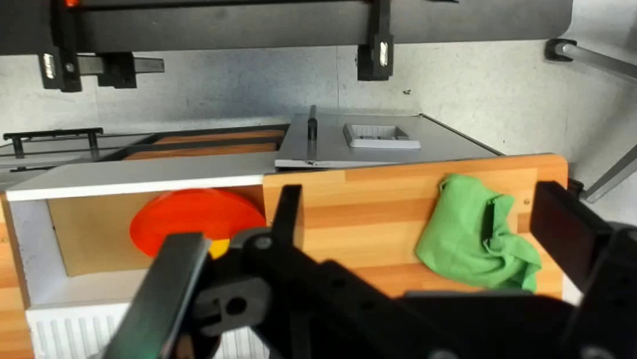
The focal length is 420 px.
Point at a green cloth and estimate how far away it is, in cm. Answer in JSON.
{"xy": [470, 249], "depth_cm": 55.9}
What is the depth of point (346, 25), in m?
0.391
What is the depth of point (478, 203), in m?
0.559
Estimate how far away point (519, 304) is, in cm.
9.6
